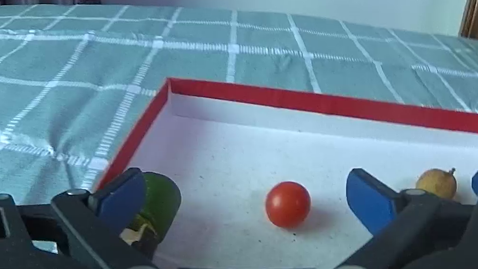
would the red cherry tomato be more than 1 cm across
Reply YES or NO. YES.
Say the depth of the red cherry tomato. Roughly 19.0 cm.
